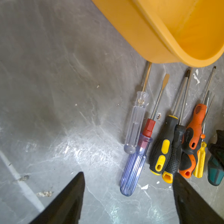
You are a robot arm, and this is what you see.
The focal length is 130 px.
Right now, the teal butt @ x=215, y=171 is 26cm from the gripper tips.
